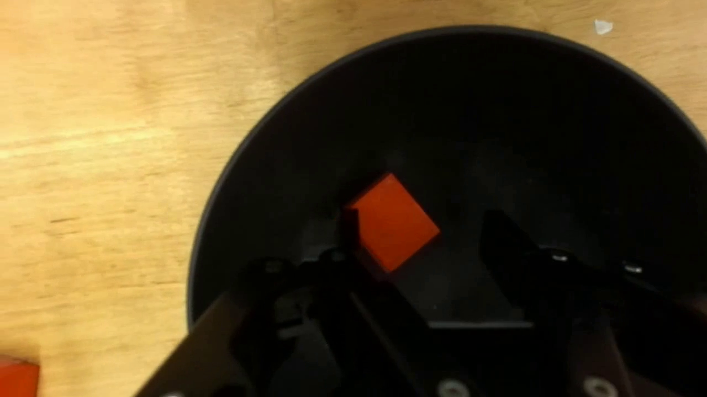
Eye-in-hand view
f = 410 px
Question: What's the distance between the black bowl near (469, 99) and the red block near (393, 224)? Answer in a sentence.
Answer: The real-world distance between the black bowl near (469, 99) and the red block near (393, 224) is approximately 0.06 meters.

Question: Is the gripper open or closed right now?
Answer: The gripper looks open, with a gap between its two dark fingers.

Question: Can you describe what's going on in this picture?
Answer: A robot's gripper is over a round black bowl that has a red-orange block inside it. The bowl sits on a light wooden surface, and part of another red-orange object shows at the lower left corner.

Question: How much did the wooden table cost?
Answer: The photo can't tell us what the table cost.

